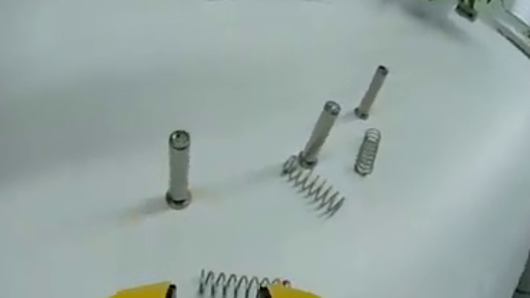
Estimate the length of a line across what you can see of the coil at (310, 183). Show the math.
Real size ≈ 5.4 cm
Endpoints: (287, 160), (337, 210)
Size in the image = sqrt((337 - 287)^2 + (210 - 160)^2) = 71 px
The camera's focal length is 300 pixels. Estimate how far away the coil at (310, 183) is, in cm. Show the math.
Distance = focal length * real size / size in the image = 300 * 5.4 / 71 = 22.8 cm
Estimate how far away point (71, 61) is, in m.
0.300
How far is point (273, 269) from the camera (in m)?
0.173
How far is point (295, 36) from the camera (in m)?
0.403
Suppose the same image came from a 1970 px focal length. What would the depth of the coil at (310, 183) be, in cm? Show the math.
Distance = focal length * real size / size in the image = 1970 * 5.4 / 71 = 149.8 cm
